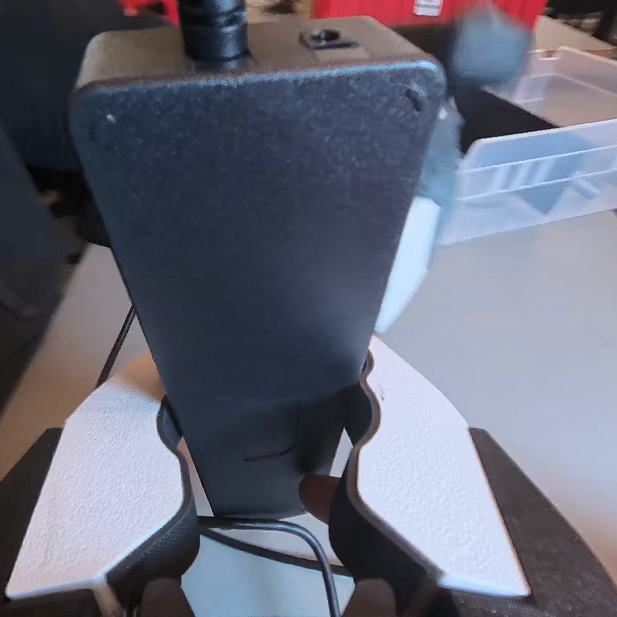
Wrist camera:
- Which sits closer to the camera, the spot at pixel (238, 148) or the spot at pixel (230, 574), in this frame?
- The spot at pixel (238, 148).
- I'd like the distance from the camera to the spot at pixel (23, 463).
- About 72 millimetres.
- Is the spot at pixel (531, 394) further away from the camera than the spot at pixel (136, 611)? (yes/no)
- Yes.
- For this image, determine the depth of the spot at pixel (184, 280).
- About 66 millimetres.
